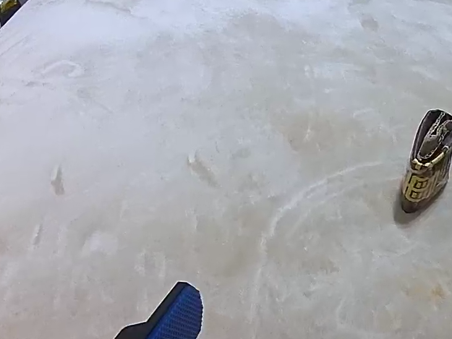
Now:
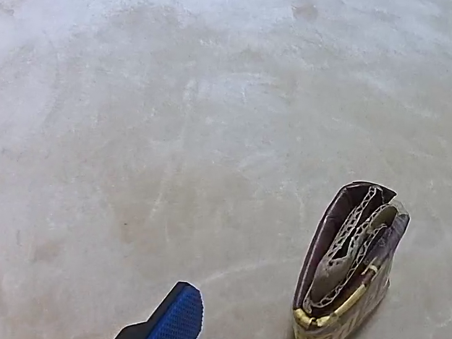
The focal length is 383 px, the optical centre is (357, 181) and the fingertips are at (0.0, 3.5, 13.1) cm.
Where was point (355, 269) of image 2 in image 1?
[439, 146]
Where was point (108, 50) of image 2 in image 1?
[238, 43]
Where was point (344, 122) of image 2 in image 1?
[410, 95]
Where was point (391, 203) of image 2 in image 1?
[451, 121]
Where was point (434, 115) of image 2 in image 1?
out of view
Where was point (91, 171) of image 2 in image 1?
[259, 113]
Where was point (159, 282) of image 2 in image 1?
[317, 170]
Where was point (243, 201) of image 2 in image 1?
[361, 132]
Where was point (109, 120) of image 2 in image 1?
[260, 86]
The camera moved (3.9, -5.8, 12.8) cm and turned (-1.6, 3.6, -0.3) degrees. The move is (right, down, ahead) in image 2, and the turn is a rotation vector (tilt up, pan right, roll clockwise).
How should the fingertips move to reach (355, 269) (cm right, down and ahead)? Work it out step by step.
Same point in image 1: (439, 146)
Lens distortion: small
Corrected for the turn = (439, 146) rotated by (1.6, -3.6, 0.3) degrees = (415, 136)
Disparity in y = 136 − 269 = -133 px
Pixels from centre = 136 − 181 = -45 px
Depth = (focal length × move down − pixels from centre × move ahead) / disparity = (383 × (-5.8) − (-45) × 12.8) / (-133) = (-2221.4 − (-576)) / (-133) = -1645.4 / (-133) = 12.4 cm
Right of the camera = (x − centre x) × depth / focal length = (355 − 357) × 12.4 / 383 = -0.1 cm
Down from the camera = (y − centre y) × depth / focal length = (269 − 181) × 12.4 / 383 = 2.8 cm
Offset = (right, down, depth) − fingertips = (-0.1, 2.8, 12.4) − (0.0, 3.5, 13.1) = (-0.1, -0.7, -0.7) cm
Between the fingers? yes
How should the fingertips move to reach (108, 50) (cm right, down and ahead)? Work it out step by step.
Same point in image 1: (238, 43)
Lens distortion: too large to triangulate
Depth by eye ≈ 23.1 cm
Right of the camera ≈ -18.7 cm
Down from the camera ≈ -9.8 cm
Offset = (right, down, depth) − fingertips = (-18.7, -9.8, 23.1) − (0.0, 3.5, 13.1) = (-18.7, -13.3, 10.0) cm
Between the fingers? no
